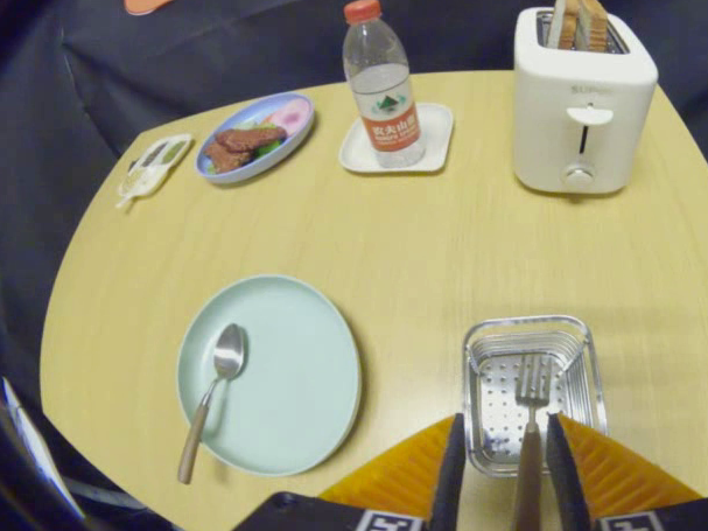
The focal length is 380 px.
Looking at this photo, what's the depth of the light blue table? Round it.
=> Not in this picture
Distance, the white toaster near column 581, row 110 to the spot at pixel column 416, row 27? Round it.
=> Approx. 0.49 m
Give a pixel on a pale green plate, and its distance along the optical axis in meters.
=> column 303, row 391, 0.32 m
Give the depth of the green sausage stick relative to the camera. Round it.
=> Green sausage stick not found
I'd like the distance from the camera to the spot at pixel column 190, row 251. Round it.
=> Approx. 0.48 m
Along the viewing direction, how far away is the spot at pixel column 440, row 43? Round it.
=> Approx. 0.58 m
